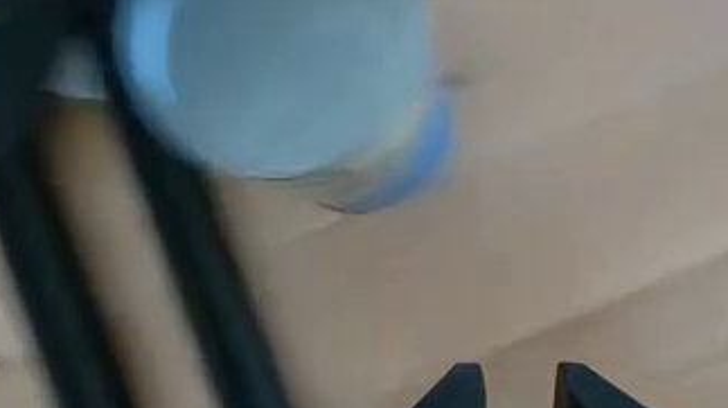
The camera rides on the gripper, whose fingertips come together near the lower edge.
Does the hand have to go higher or lower in its camera image to point at the blue can located at (282, 46)?
Up.
Would a 30 millimetres advance of the TCP along its approach vector fall short of the blue can located at (282, 46)? Return a boolean.
True
Determine if the blue can located at (282, 46) is positioned left of the end effector. Return a boolean.
True
